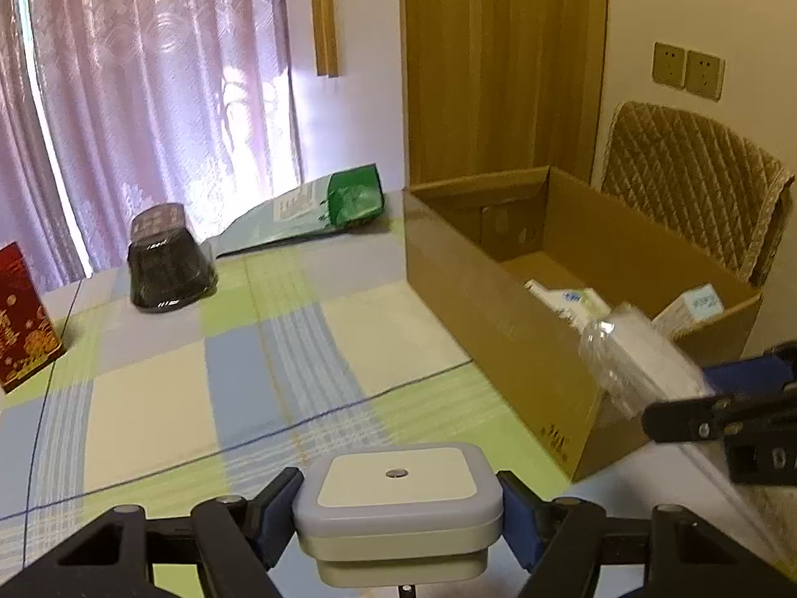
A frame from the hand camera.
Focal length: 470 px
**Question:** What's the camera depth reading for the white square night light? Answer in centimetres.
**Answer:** 12.0 centimetres

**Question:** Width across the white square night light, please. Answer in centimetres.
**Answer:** 5.5 centimetres

